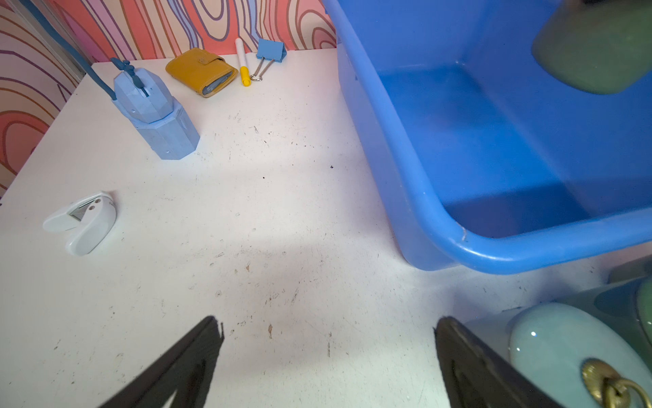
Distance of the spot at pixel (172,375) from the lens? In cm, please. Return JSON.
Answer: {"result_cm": 7.0}
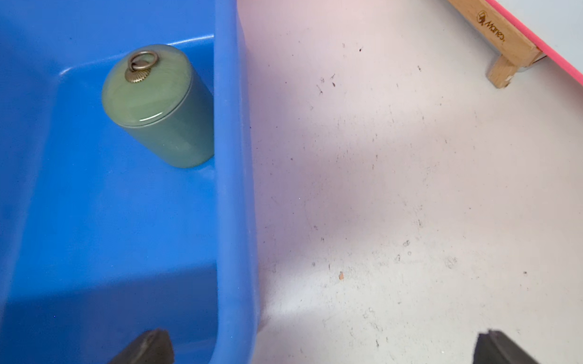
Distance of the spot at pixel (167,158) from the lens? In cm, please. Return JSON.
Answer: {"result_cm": 33.7}
